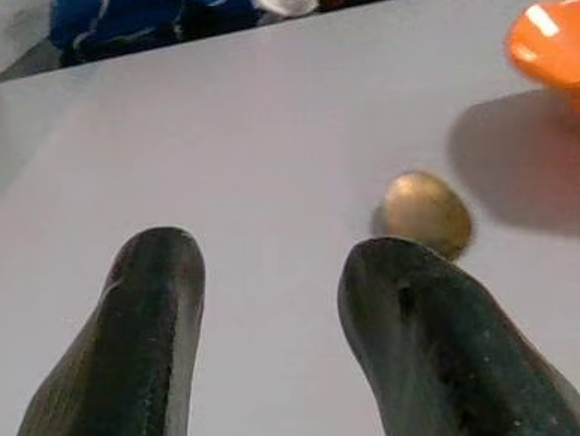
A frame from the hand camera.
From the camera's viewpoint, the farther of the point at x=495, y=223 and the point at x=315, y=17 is the point at x=315, y=17.
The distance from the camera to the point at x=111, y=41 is 85.0 cm.
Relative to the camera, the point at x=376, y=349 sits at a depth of 9.0 cm.
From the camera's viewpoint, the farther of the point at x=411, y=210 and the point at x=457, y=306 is the point at x=411, y=210.
